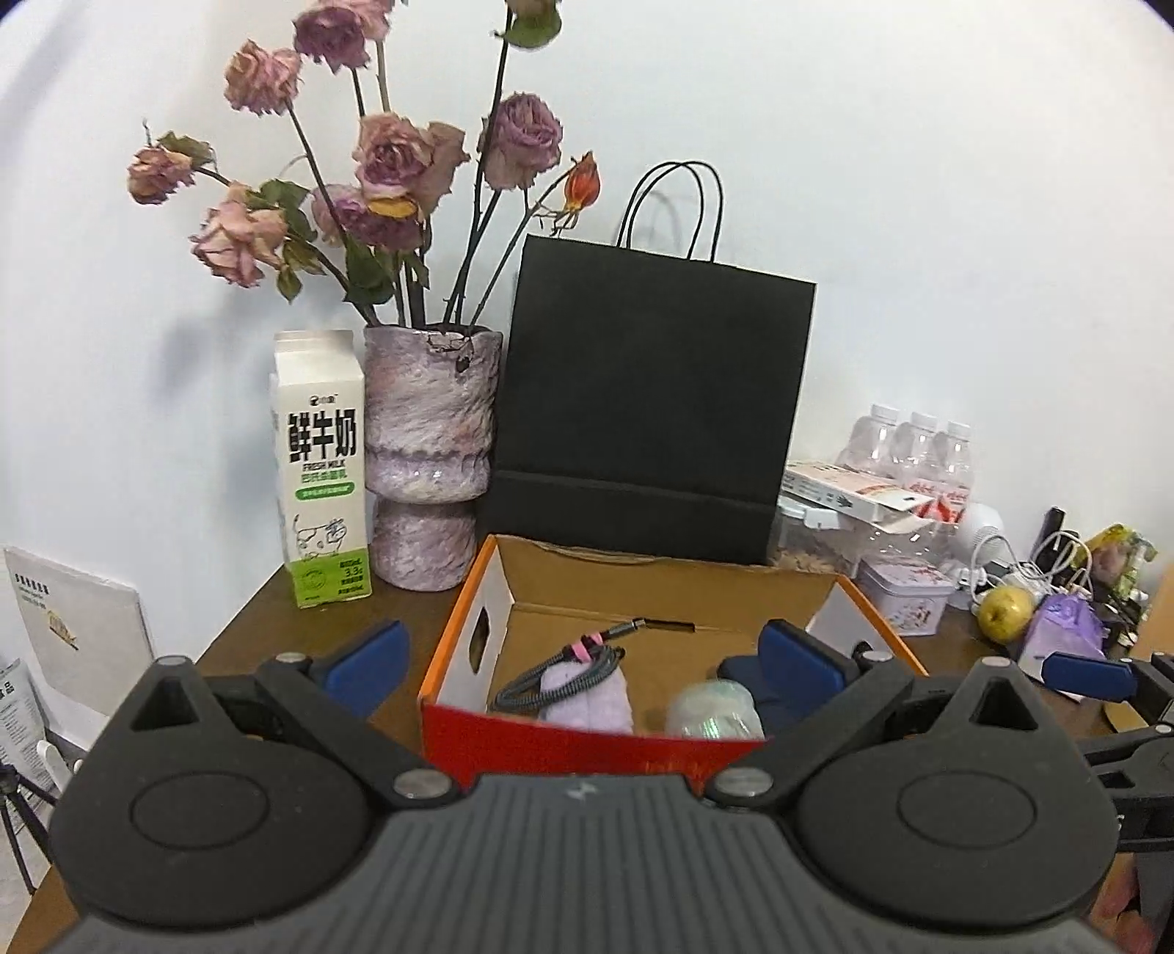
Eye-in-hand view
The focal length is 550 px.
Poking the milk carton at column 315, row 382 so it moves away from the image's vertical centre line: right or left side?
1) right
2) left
1)
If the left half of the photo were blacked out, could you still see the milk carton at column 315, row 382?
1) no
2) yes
1)
